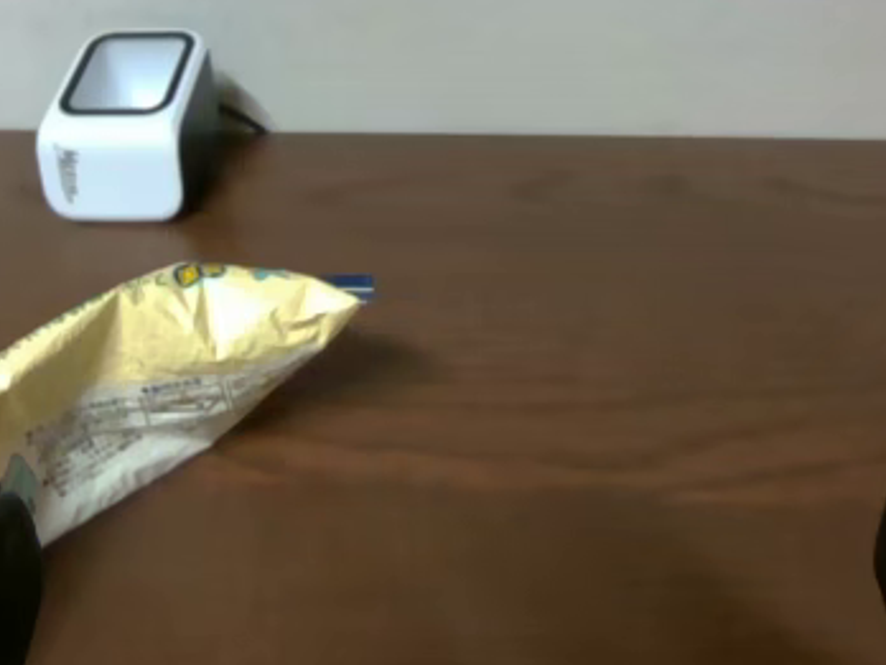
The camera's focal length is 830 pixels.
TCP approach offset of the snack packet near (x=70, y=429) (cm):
16.0
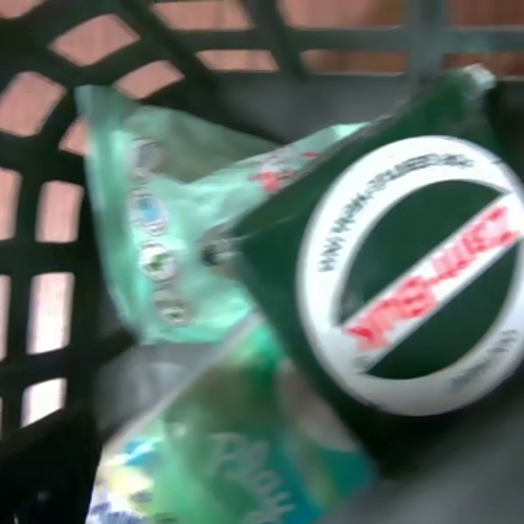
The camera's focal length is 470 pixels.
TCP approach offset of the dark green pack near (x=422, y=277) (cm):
1.8
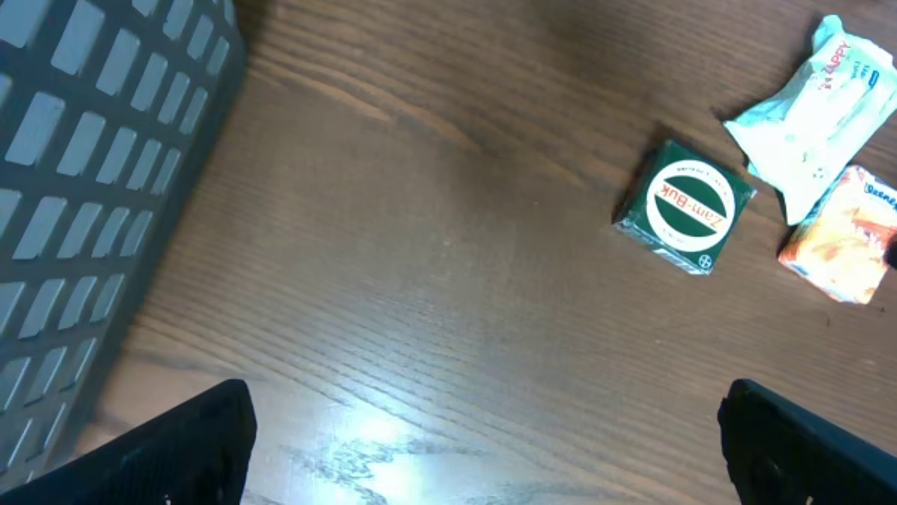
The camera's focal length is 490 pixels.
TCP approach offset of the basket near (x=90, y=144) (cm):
12.0
